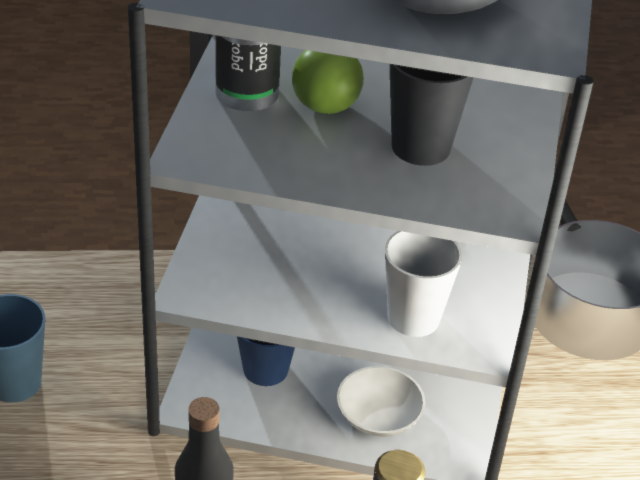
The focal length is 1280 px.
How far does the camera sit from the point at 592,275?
1763 millimetres

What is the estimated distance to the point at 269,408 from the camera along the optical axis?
1.534 metres

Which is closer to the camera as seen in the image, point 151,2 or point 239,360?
point 151,2

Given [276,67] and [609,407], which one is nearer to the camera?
[276,67]

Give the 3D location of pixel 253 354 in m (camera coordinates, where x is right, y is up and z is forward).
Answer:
(-0.079, -0.135, 1.515)

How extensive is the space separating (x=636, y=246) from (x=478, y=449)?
39.1 cm

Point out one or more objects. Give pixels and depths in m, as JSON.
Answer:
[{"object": "cup", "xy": [415, 293], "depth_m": 1.321}]

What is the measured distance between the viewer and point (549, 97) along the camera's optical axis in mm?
1397

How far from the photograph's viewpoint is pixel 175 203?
2964 millimetres

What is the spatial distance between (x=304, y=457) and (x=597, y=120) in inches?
80.38

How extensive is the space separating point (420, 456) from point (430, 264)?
0.825ft

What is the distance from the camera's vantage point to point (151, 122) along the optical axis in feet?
10.473

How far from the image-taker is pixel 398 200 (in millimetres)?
1250

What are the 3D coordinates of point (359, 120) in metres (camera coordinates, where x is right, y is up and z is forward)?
(0.041, 0.126, 1.345)

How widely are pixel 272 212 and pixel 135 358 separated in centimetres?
26.6

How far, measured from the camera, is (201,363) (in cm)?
158.2

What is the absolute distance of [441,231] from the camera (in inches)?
48.39
